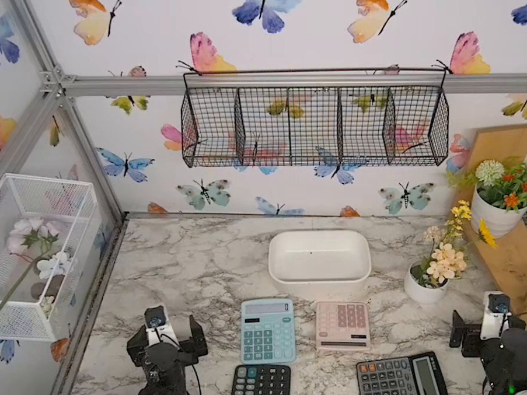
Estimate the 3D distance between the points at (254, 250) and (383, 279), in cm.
34.4
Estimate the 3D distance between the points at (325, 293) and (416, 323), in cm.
22.4
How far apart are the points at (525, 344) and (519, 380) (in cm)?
6.1
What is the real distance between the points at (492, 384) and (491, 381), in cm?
0.8
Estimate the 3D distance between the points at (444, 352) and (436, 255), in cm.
22.5
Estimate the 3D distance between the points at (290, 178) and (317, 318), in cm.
39.9
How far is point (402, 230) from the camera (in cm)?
120.5
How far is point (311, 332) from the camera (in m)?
1.00
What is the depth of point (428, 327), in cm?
101.5
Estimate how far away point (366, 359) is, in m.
0.96
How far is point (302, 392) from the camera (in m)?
0.91
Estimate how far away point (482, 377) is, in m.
0.94
